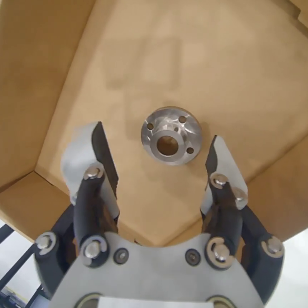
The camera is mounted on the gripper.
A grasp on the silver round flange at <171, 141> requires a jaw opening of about 51 millimetres.
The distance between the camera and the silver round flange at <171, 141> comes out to 152 millimetres.
